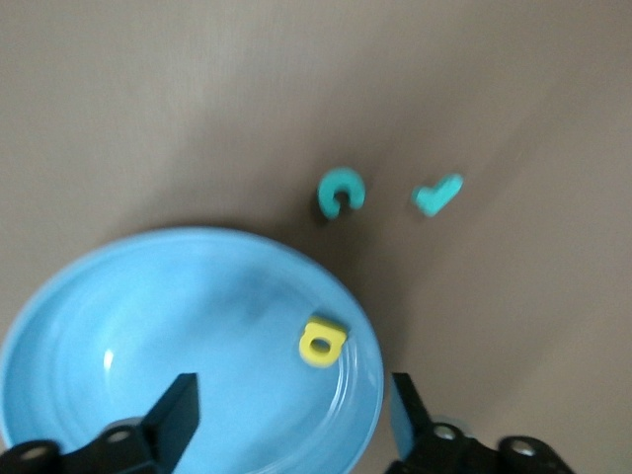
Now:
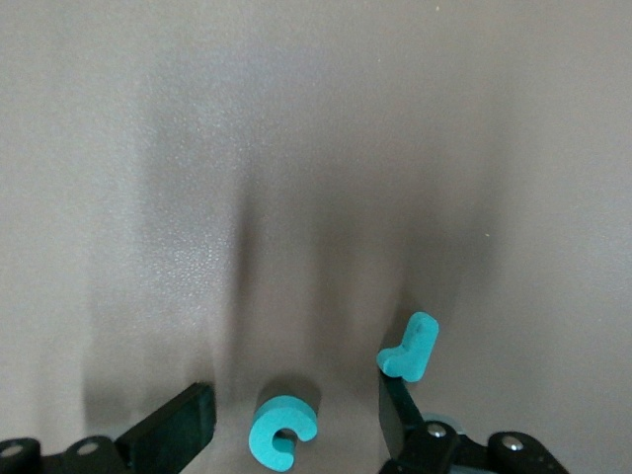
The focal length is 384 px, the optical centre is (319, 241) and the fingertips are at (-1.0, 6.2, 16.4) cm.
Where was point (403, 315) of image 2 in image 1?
[442, 171]
